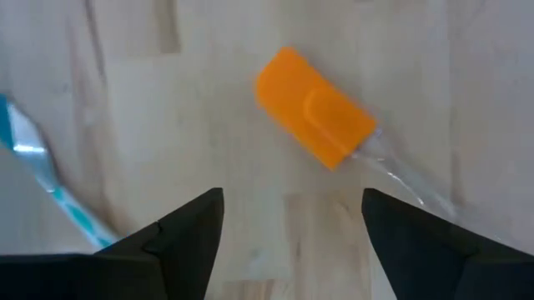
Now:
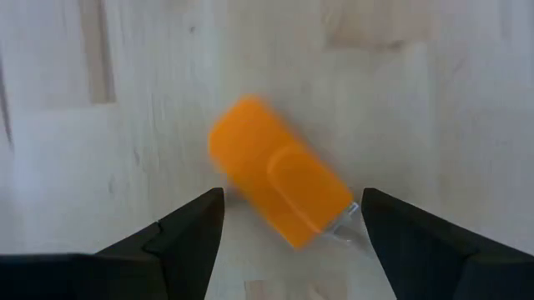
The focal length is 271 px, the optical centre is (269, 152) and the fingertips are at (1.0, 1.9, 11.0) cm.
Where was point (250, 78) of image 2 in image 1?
[289, 30]
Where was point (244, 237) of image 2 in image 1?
[284, 161]
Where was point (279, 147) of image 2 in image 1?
[312, 88]
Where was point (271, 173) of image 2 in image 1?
[306, 110]
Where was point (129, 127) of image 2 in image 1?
[192, 74]
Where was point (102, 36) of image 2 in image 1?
out of view
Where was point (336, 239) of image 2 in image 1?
[364, 160]
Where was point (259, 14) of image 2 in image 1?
out of view
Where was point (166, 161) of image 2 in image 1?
[221, 104]
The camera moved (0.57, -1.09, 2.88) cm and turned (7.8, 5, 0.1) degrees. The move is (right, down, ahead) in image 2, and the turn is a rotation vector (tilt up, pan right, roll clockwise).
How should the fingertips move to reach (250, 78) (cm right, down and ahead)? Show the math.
In image 1: (289, 30)
Lens distortion: small
With the camera's turn undone = (289, 30) rotated by (-7.8, -5, -0.1) degrees = (265, 72)
Shift in x = 265 − 250 = 15 px
Pixels from centre = 265 − 269 = -4 px
Depth = (focal length × move right − pixels from centre × move ahead) ÷ shift = (271 × 0.57 − (-4) × 2.88) ÷ 15 = (154.47 − (-11.52)) ÷ 15 = 165.99 ÷ 15 = 11.1 cm
Right of the camera = (x − centre x) × depth ÷ focal length = (250 − 269) × 11.1 ÷ 271 = -0.8 cm
Down from the camera = (y − centre y) × depth ÷ focal length = (78 − 152) × 11.1 ÷ 271 = -3.0 cm
From the fingertips = (right, down, depth) − fingertips = (-0.8, -3.0, 11.1) − (1.0, 1.9, 11.0) = (-1.8, -4.9, 0.1) cm
Is that point where the fingertips would close? no
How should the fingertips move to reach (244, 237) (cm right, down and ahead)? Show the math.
In image 1: (284, 161)
Lens distortion: small
With the camera's turn undone = (284, 161) rotated by (-7.8, -5, -0.1) degrees = (260, 198)
Shift in y = 198 − 237 = -39 px
Pixels from centre = 198 − 152 = 46 px
Depth = (focal length × move down − pixels from centre × move ahead) ÷ shift = (271 × (-1.09) − 46 × 2.88) ÷ (-39) = (-295.39 − 132.48) ÷ (-39) = -427.87 ÷ (-39) = 11.0 cm
Right of the camera = (x − centre x) × depth ÷ focal length = (244 − 269) × 11.0 ÷ 271 = -1.0 cm
Down from the camera = (y − centre y) × depth ÷ focal length = (237 − 152) × 11.0 ÷ 271 = 3.5 cm
From the fingertips = (right, down, depth) − fingertips = (-1.0, 3.5, 11.0) − (1.0, 1.9, 11.0) = (-2.0, 1.6, 0.0) cm
Is that point where the fingertips would close? maybe
